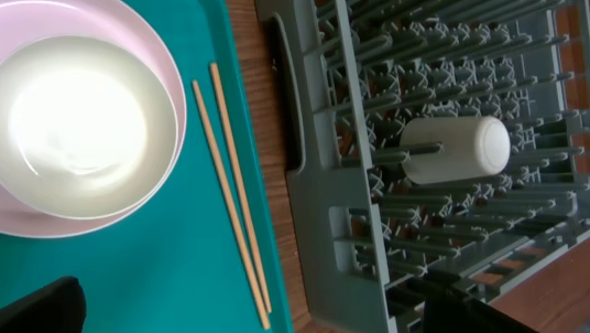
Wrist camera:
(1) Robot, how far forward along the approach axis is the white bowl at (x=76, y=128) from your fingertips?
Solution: In the pointing direction, the distance still to close between the jaws and the white bowl at (x=76, y=128) is 18.1 centimetres.
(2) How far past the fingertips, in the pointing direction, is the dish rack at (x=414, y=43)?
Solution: To be level with the dish rack at (x=414, y=43), the gripper must still advance 30.5 centimetres.
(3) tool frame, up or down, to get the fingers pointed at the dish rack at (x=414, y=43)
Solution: In the end effector's frame, pointing straight at the dish rack at (x=414, y=43) requires the gripper to move up.
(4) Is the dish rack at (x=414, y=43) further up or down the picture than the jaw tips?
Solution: The dish rack at (x=414, y=43) is further up in the picture.
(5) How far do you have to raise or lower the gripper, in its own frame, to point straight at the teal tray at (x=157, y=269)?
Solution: The TCP, moving up or down in the tool frame to center on the teal tray at (x=157, y=269), needs to go 13.1 centimetres down.
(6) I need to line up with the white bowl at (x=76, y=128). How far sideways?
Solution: For the fingers to line up with the white bowl at (x=76, y=128), the hand should shift 13.3 centimetres left.
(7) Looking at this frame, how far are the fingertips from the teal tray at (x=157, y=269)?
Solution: The straight-line distance between the gripper tips and the teal tray at (x=157, y=269) is 22.0 centimetres.
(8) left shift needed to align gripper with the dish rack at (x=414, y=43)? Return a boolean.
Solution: false
